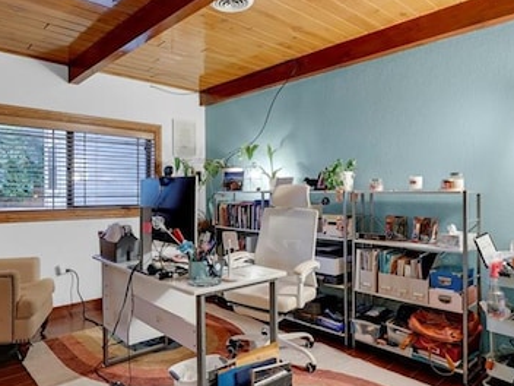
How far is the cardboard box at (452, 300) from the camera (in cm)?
252.1
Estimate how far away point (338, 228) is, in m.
3.164
